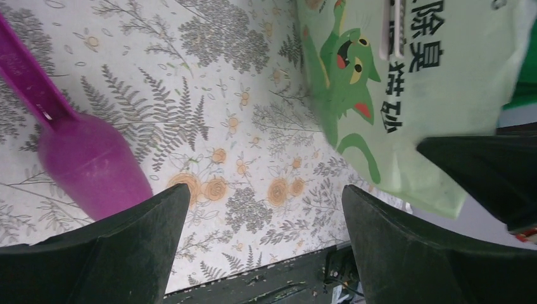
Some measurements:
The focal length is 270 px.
you're the gripper. is the bag at pixel x=430, y=95 less than 0.091 m from your fingertips?
A: No
B: Yes
A
In order to align with the scoop at pixel x=88, y=158, should the arm translate left or right?
A: left
B: right
A
I need the approach-axis distance from the fingertips to the scoop at pixel x=88, y=158.
A: 0.042 m
B: 0.091 m
A
